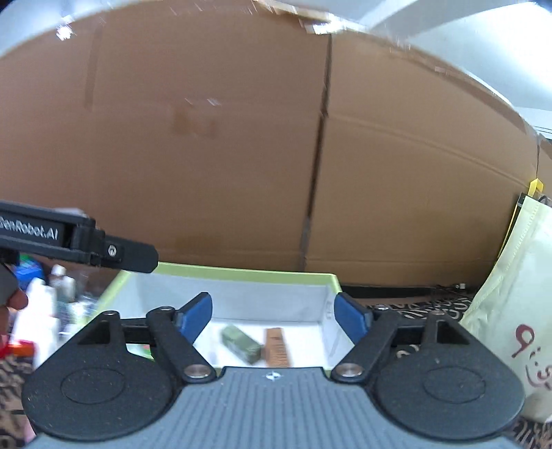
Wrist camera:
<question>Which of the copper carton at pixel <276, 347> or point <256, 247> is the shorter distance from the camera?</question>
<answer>copper carton at pixel <276, 347></answer>
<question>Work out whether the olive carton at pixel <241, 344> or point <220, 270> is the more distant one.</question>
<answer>point <220, 270></answer>
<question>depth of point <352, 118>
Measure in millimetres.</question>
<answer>368</answer>
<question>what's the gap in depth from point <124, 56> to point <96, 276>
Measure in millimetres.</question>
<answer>104</answer>
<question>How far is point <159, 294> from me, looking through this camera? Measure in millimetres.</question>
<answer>345</answer>
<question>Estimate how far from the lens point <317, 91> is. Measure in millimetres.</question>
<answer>341</answer>
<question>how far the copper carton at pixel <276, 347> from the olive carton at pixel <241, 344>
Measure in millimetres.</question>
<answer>44</answer>
